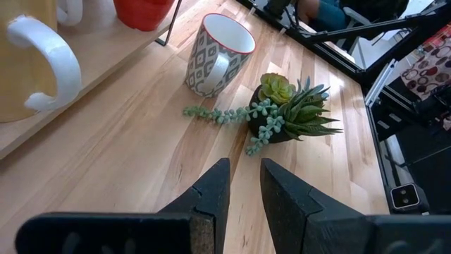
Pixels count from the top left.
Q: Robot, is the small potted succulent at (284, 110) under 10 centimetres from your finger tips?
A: Nope
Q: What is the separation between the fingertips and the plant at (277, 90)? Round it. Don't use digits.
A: Twenty-six centimetres
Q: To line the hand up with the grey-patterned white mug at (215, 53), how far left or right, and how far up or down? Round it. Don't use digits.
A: Left: three centimetres / up: five centimetres
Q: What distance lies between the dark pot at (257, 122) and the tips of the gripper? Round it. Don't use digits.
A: Twenty-four centimetres
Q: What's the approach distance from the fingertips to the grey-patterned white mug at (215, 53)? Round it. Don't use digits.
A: Twenty-two centimetres
